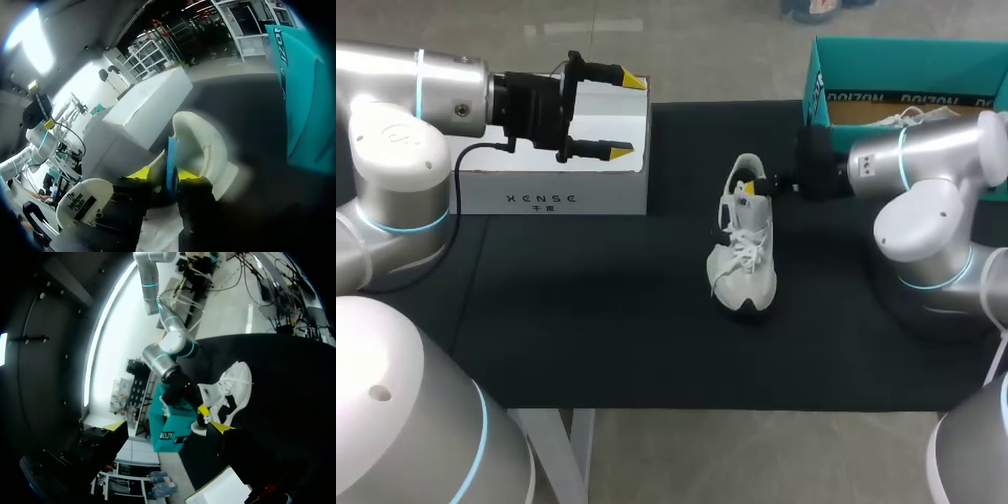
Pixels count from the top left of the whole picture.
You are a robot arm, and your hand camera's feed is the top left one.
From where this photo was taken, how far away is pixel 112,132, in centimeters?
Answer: 60 cm
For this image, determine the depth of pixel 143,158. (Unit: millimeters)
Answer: 292 mm
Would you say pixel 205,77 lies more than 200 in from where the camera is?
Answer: No
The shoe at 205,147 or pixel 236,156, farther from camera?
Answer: Pixel 236,156
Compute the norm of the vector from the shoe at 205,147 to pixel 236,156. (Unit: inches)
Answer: 4 in
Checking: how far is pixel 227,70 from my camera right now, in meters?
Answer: 1.77 m
